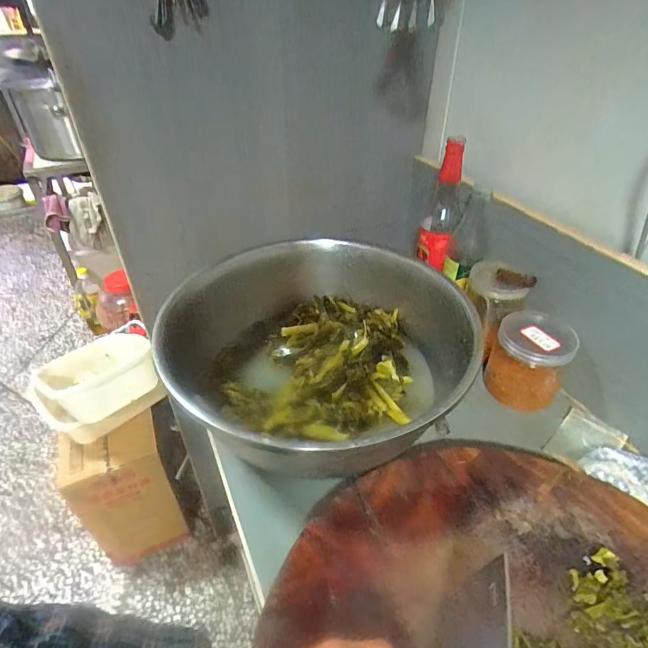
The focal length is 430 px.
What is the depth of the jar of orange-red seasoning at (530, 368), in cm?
56.5
